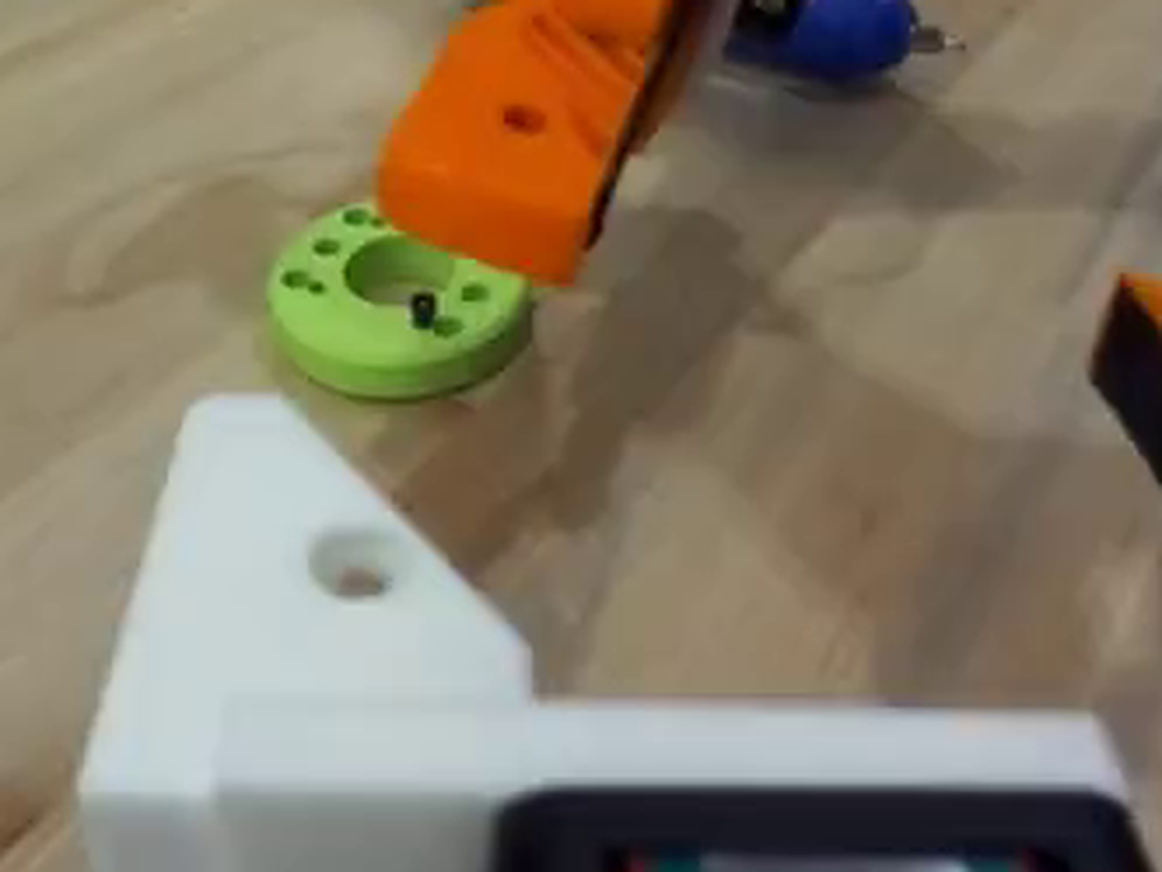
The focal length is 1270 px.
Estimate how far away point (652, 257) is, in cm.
47.1
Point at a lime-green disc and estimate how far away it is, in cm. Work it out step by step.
Position in the image: (404, 320)
Opposite edges: (279, 262), (499, 369)
Span in the image = √((499 − 279)² + (369 − 262)²) = 245 px
Real span ≈ 8.4 cm
Distance from the camera = focal length × real span / span in the image = 1270 × 8.4 / 245 = 43.5 cm
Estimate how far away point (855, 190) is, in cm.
50.4
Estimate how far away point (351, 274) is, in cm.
43.6
